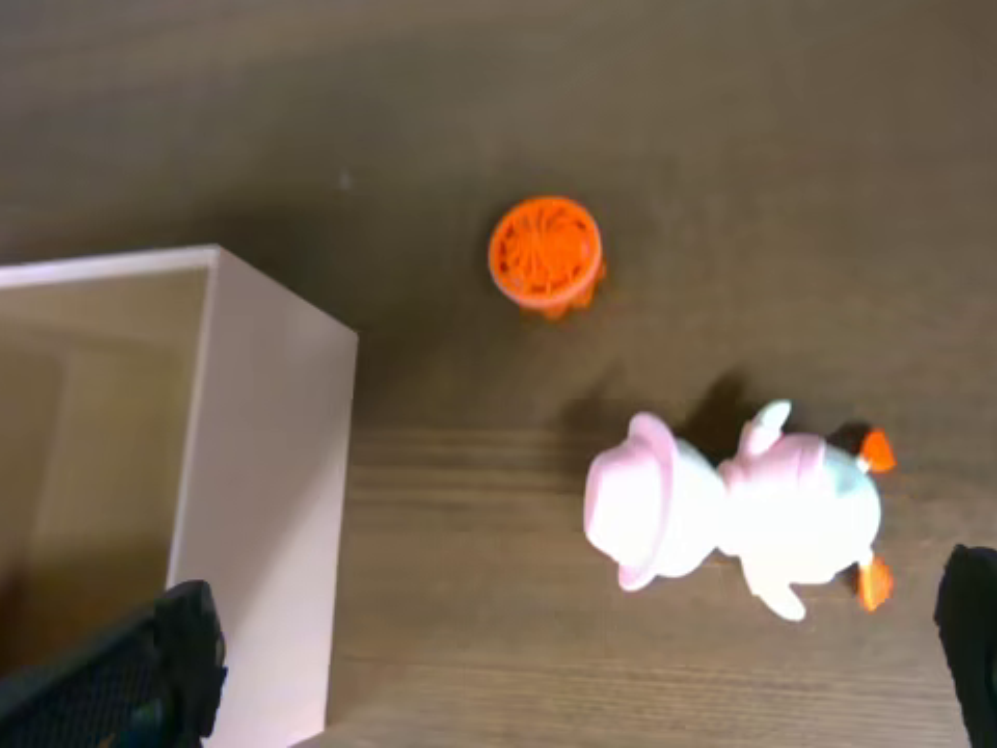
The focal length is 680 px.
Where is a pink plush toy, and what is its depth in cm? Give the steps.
Pixel: (782, 510)
Opposite edges: (586, 511), (879, 511)
Size in pixels = 879 − 586 = 293 px
Actual size ≈ 10.4 cm
Distance from the camera = focal length × actual size ÷ size in pixels = 680 × 10.4 ÷ 293 = 24.1 cm
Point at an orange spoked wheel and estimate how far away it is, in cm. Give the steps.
Pixel: (545, 250)
Opposite edges: (521, 303), (577, 204)
Size in pixels = √((577 − 521)² + (303 − 204)²) = 114 px
Actual size ≈ 5.3 cm
Distance from the camera = focal length × actual size ÷ size in pixels = 680 × 5.3 ÷ 114 = 31.6 cm
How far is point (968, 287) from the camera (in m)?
0.283
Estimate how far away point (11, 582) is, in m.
0.345
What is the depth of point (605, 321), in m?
0.316
